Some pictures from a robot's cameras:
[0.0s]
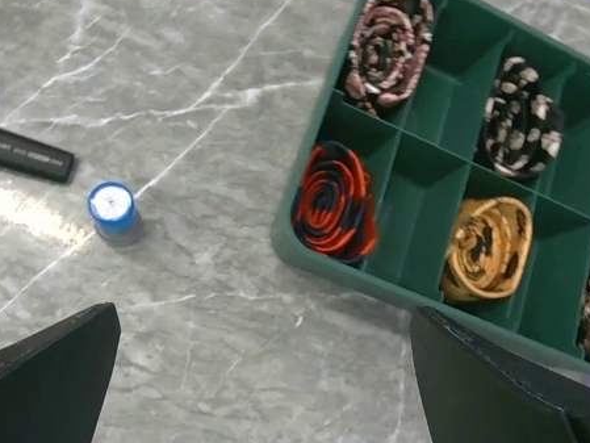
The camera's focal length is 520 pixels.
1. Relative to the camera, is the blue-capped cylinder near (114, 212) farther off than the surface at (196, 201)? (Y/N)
N
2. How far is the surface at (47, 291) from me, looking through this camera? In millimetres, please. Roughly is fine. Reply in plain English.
In this image, the depth of the surface at (47, 291) is roughly 356 mm.
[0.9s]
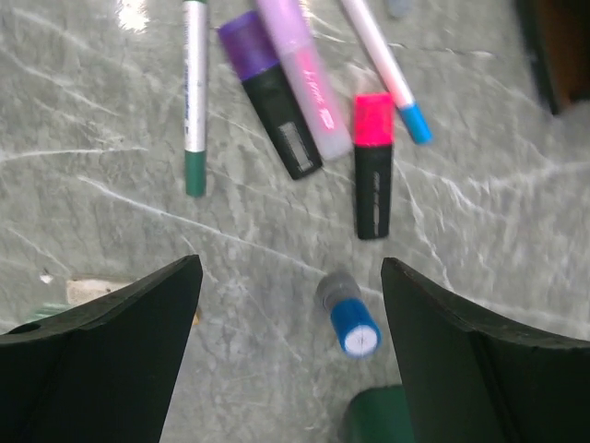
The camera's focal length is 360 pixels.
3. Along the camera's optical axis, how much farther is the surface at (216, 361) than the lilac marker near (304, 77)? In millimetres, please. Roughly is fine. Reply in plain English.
Depth-wise, the surface at (216, 361) exceeds the lilac marker near (304, 77) by 83 mm.
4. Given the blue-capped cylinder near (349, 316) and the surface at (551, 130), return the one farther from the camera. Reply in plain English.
Between the blue-capped cylinder near (349, 316) and the surface at (551, 130), the object deeper in the scene is the surface at (551, 130).
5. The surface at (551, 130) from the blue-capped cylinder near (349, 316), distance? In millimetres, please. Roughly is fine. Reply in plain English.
distance from the surface at (551, 130) to the blue-capped cylinder near (349, 316) is roughly 212 mm
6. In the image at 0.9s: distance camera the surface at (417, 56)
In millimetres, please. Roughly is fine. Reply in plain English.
The depth of the surface at (417, 56) is 244 mm.
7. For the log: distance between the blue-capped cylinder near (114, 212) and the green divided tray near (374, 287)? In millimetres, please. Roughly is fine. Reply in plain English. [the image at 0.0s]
Between the blue-capped cylinder near (114, 212) and the green divided tray near (374, 287), the distance is 176 mm.
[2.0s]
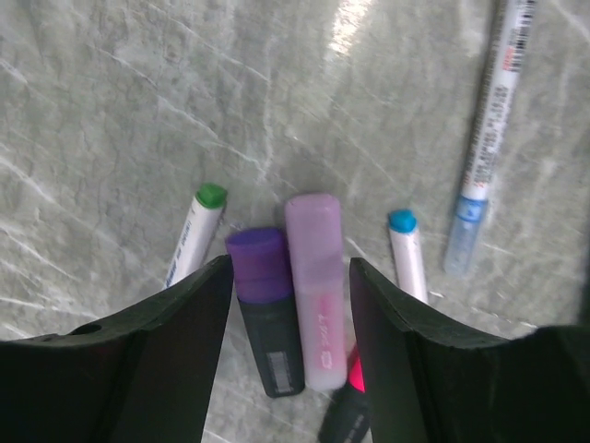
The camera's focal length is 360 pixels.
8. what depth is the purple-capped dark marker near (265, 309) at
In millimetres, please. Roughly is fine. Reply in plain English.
The purple-capped dark marker near (265, 309) sits 172 mm from the camera.
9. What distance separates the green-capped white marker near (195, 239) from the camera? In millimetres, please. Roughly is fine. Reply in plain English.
From the lens, the green-capped white marker near (195, 239) is about 161 mm away.
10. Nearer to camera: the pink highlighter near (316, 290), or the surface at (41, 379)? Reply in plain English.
In this photo, of the pink highlighter near (316, 290) and the surface at (41, 379), the one closer to the camera is the surface at (41, 379).
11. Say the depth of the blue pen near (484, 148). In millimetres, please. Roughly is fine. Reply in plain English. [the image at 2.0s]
From the look of it, the blue pen near (484, 148) is 151 mm from the camera.
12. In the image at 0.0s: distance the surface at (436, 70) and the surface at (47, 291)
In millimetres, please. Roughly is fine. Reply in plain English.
Measured point to point, the surface at (436, 70) and the surface at (47, 291) are 373 mm apart.
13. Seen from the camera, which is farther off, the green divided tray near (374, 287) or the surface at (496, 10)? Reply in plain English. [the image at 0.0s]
Of the green divided tray near (374, 287) and the surface at (496, 10), the camera is farther from the surface at (496, 10).
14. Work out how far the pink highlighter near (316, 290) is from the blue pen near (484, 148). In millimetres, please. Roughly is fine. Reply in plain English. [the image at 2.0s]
Taking depth into account, the pink highlighter near (316, 290) and the blue pen near (484, 148) are 96 mm apart.
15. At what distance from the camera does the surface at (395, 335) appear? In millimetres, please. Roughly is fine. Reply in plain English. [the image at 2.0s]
Looking through the camera, the surface at (395, 335) is about 74 mm away.
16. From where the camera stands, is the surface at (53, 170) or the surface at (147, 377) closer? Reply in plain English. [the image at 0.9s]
Of the surface at (53, 170) and the surface at (147, 377), the one in front from the camera's view is the surface at (147, 377).
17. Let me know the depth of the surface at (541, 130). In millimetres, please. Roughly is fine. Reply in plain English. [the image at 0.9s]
The camera is separated from the surface at (541, 130) by 275 mm.
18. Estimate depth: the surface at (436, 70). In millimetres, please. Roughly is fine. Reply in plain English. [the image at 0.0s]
The estimated depth of the surface at (436, 70) from the camera is 475 mm.
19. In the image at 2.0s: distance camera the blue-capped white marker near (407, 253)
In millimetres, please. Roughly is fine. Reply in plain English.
The distance from the camera to the blue-capped white marker near (407, 253) comes out to 170 mm.
